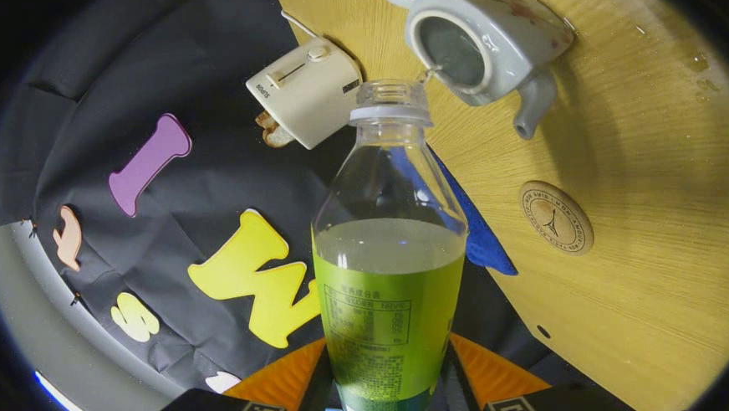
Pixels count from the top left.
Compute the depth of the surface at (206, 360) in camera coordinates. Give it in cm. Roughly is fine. Roughly 57 centimetres.
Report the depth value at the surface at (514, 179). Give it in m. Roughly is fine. Roughly 0.29 metres.
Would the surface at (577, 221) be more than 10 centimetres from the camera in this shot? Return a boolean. True
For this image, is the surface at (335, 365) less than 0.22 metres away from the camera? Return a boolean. True
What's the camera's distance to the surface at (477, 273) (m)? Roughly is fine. Roughly 0.57 metres.
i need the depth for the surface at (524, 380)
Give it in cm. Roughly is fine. Roughly 7 centimetres.
